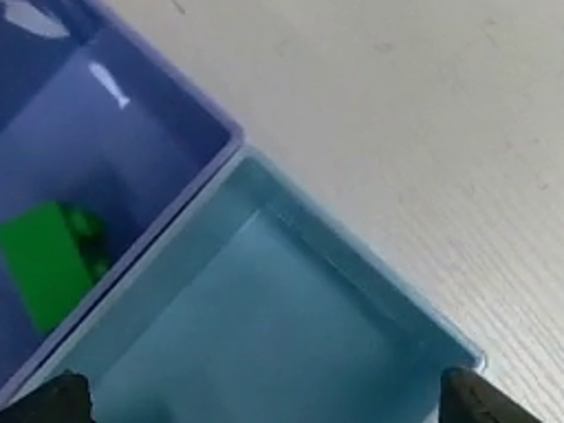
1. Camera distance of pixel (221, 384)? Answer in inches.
Maybe 10.2 inches.
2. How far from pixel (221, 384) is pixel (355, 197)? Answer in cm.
Roughly 7.0 centimeters in a straight line.
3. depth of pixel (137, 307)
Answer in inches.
Close to 8.8 inches.
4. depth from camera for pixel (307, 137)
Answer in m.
Depth: 0.271 meters.
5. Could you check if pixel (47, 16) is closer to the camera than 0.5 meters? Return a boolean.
true
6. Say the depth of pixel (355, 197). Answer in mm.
Its depth is about 269 millimeters.
